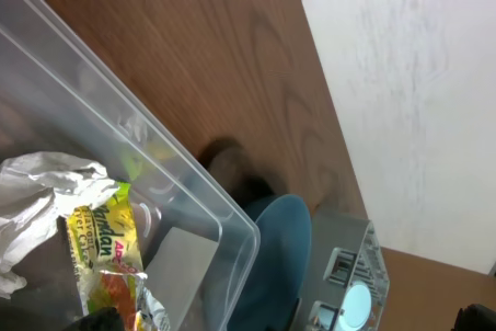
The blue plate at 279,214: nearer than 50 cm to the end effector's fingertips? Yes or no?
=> yes
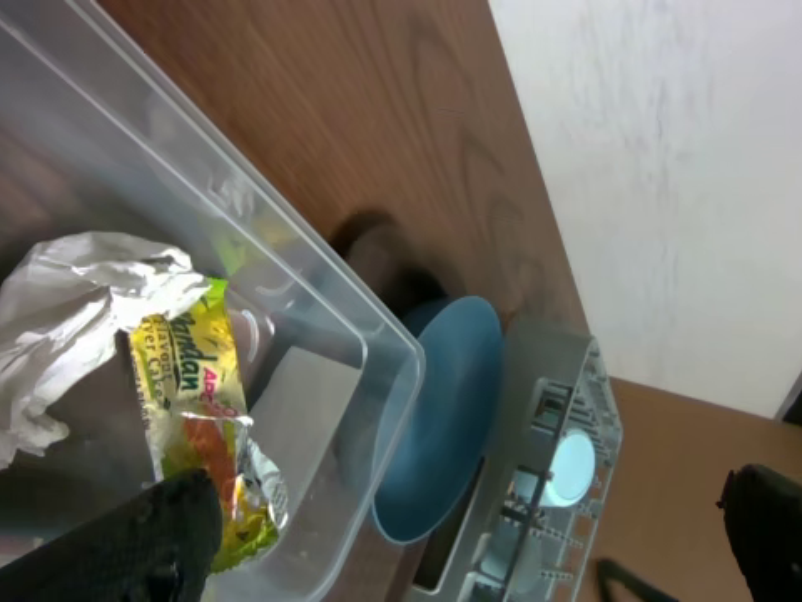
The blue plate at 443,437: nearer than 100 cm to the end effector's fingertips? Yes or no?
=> yes
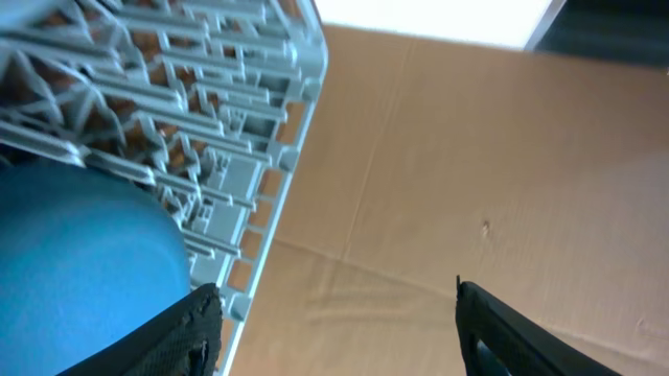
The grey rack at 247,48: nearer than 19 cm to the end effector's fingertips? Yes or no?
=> no
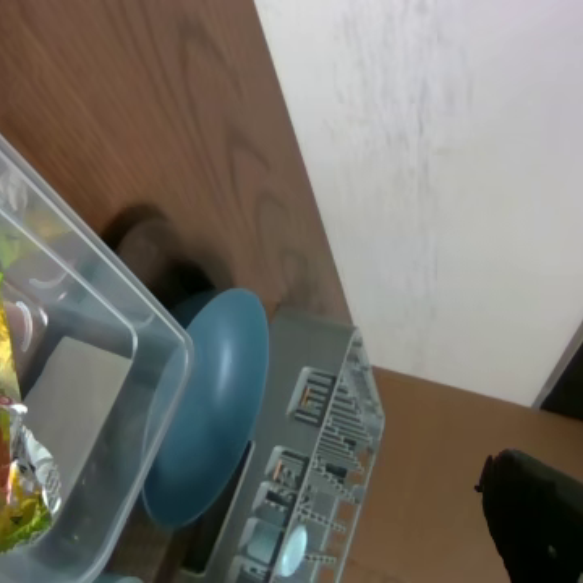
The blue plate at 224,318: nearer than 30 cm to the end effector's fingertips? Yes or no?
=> no
